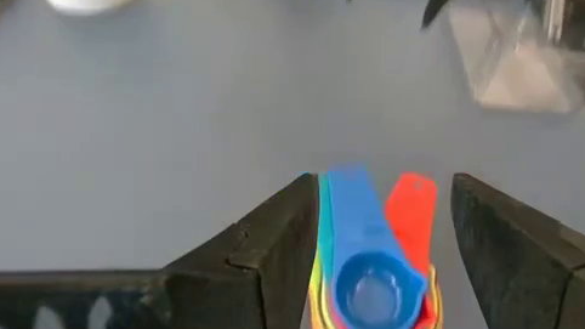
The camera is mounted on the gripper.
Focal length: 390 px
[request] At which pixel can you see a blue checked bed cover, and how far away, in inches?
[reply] I'd need a view that shows the blue checked bed cover, and this one doesn't.
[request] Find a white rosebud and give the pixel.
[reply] I can't answer that: there isn't a white rosebud in the photo.
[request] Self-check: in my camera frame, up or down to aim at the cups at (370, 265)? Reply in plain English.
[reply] Down, toward the cups at (370, 265).
